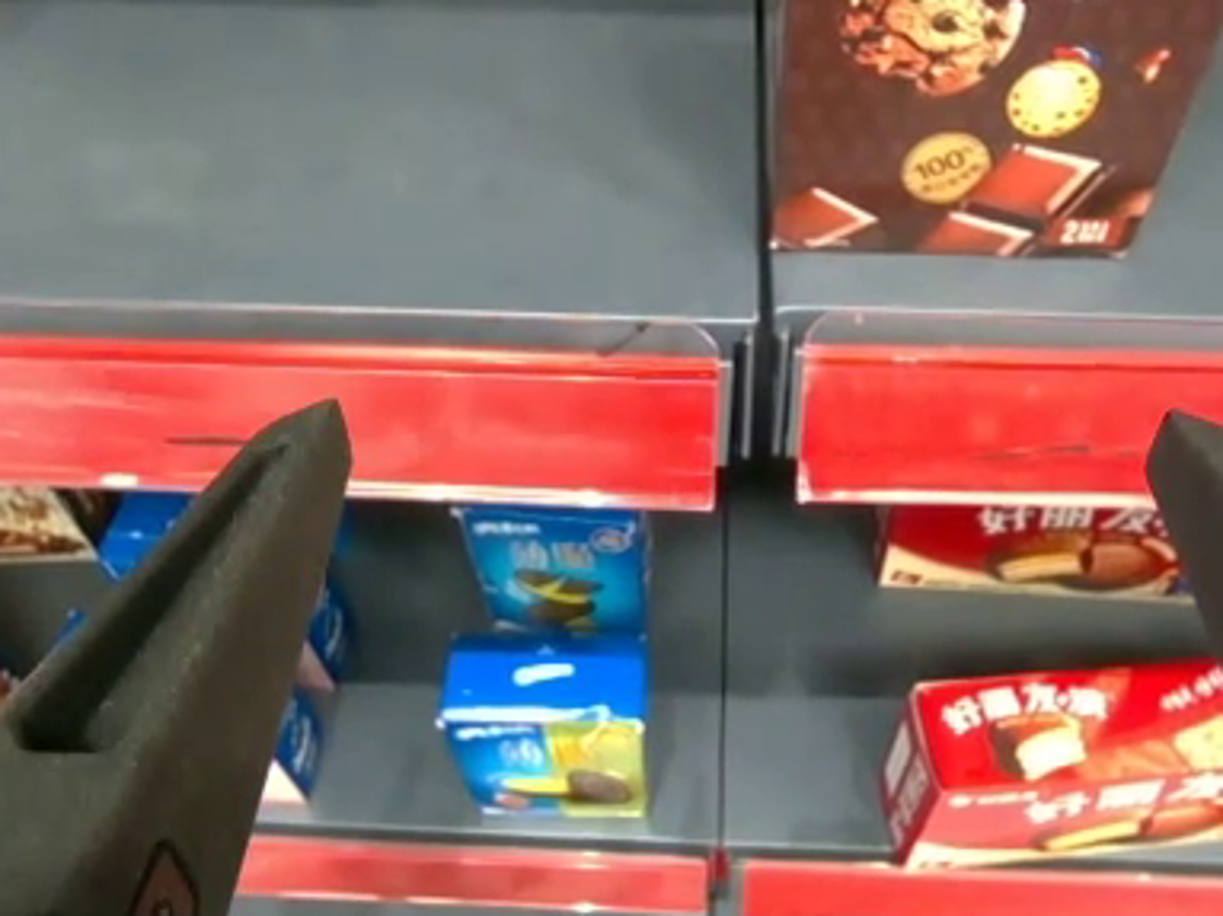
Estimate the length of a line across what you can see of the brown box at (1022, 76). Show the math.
Real span ≈ 9.2 cm
Opposite edges: (777, 76), (1202, 76)
Span in the image = 1202 - 777 = 425 px
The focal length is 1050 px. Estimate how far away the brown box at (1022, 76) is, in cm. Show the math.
Depth = focal length · real span / span in the image = 1050 · 9.2 / 425 = 22.7 cm
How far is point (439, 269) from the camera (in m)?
0.270
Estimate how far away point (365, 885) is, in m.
0.617
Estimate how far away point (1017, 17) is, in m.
0.215
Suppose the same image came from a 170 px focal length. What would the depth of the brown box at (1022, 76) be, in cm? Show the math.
Depth = focal length · real span / span in the image = 170 · 9.2 / 425 = 3.7 cm
